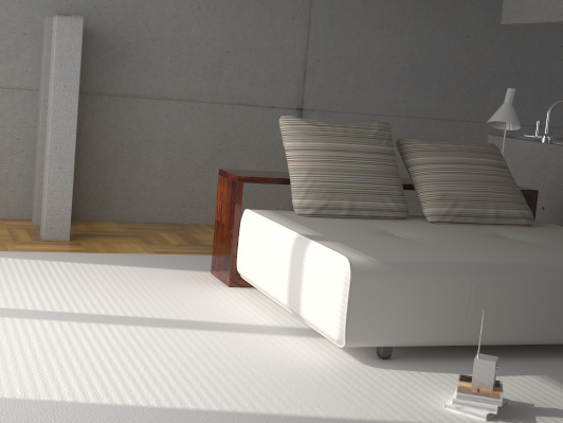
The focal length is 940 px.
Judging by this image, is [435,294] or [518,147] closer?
[435,294]

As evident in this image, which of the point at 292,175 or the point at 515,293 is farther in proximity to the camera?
the point at 292,175

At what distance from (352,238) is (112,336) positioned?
4.61ft

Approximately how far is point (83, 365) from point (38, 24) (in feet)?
13.9

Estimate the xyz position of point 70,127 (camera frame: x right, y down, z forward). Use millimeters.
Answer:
(-1575, -624, 6885)

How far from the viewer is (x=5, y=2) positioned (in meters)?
7.47

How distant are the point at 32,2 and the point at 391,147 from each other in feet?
11.0

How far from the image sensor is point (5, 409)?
356 cm

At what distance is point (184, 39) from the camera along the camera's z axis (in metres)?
8.06

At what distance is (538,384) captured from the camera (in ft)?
15.0

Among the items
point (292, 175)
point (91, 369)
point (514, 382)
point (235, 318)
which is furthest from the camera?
point (292, 175)

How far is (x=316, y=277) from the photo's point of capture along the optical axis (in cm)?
478

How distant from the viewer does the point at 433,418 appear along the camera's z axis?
396cm

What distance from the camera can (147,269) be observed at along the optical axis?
628cm

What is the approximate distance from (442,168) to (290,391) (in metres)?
2.52

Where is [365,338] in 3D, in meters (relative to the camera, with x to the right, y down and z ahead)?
(0.40, 0.61, 4.57)

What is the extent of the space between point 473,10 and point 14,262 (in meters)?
5.16

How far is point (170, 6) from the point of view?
26.2 ft

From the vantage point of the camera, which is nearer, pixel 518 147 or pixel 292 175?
pixel 292 175

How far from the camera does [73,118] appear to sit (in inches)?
271

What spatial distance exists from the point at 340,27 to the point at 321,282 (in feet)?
14.3

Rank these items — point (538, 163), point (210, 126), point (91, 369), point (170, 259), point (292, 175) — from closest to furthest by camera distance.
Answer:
point (91, 369)
point (292, 175)
point (170, 259)
point (538, 163)
point (210, 126)

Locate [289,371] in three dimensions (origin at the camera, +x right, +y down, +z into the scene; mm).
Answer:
(34, 742, 4387)
